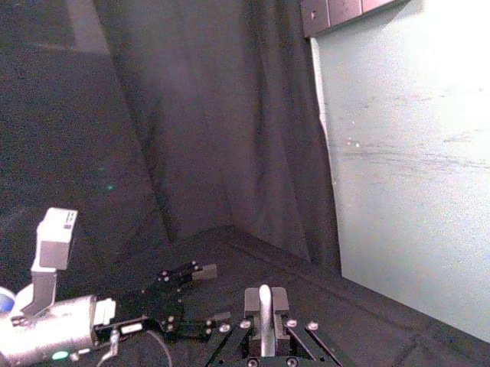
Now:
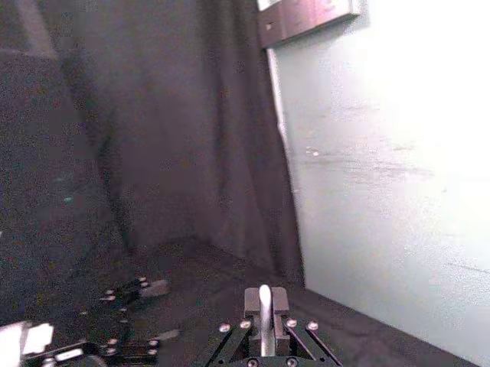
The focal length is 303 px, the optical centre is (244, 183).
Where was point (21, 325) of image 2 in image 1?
[89, 298]
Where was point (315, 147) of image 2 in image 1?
[357, 138]
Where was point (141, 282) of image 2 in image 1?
[193, 265]
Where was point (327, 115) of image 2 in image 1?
[371, 106]
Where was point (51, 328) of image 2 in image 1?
[114, 303]
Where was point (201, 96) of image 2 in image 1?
[242, 87]
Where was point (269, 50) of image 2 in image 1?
[312, 39]
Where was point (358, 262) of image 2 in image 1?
[400, 257]
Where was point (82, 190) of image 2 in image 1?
[129, 178]
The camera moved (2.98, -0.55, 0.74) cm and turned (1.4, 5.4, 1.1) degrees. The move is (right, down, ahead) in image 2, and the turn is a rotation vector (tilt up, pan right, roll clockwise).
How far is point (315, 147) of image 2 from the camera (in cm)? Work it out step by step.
In image 1: (357, 138)
Lens distortion: small
Without the rotation = (357, 138) rotated by (-1.4, -5.4, -1.1) degrees = (324, 145)
Shift in x = 324 - 315 = 9 px, too small to triangulate
Estimated depth ≈ 81.4 cm
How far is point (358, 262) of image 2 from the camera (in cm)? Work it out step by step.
In image 1: (400, 257)
Lens distortion: small
Without the rotation = (400, 257) rotated by (-1.4, -5.4, -1.1) degrees = (368, 259)
Shift in x = 368 - 358 = 10 px
Pixels from centre = 368 - 244 = 124 px
Depth = (focal length * move right - pixels from centre * move ahead) / shift = (303 * 2.98 - 124 * 0.74) / 10 = (902.94 - 91.76) / 10 = 811.18 / 10 = 81.1 cm
